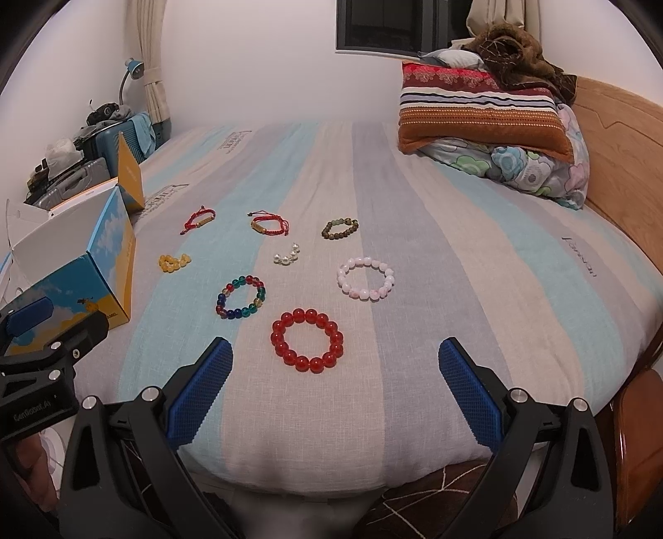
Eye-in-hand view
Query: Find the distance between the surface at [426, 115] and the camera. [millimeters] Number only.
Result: 744
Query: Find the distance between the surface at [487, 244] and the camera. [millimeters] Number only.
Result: 400
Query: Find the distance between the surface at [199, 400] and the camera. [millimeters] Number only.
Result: 72
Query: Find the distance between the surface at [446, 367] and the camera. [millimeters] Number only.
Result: 102
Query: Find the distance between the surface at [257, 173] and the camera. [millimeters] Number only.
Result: 655
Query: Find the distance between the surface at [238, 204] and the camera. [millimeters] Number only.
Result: 490
